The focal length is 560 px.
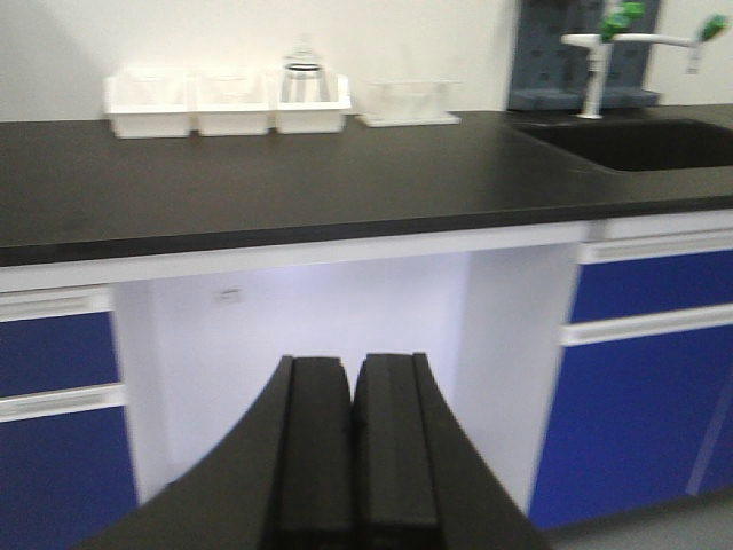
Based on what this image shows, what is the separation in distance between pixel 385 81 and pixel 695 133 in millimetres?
729

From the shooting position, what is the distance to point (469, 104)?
4.348ft

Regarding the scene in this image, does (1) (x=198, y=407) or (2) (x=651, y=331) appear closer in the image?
(2) (x=651, y=331)

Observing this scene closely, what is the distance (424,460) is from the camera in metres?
0.085

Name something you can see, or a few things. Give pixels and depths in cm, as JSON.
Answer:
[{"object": "sink", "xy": [641, 142], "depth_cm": 130.6}, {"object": "black counter", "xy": [345, 185], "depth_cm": 85.8}, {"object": "plain white wall", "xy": [69, 47], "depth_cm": 107.9}]

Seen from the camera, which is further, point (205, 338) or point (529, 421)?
point (205, 338)

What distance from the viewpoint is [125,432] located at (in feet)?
2.688

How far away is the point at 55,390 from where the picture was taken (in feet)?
2.544

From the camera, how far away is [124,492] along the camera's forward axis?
0.850 m

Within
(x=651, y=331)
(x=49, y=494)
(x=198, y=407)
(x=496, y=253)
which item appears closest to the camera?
(x=49, y=494)

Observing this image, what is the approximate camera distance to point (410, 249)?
0.762m

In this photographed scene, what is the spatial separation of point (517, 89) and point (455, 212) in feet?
2.284

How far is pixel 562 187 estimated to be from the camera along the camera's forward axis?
87.7cm

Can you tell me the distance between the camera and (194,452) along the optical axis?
4.038 ft

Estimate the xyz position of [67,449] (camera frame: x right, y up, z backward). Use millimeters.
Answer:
(-405, -281, -805)

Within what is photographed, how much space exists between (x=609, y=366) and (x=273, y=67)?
853mm

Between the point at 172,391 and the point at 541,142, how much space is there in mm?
889

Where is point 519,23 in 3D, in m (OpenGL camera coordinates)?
(0.366, 0.505, -1.272)
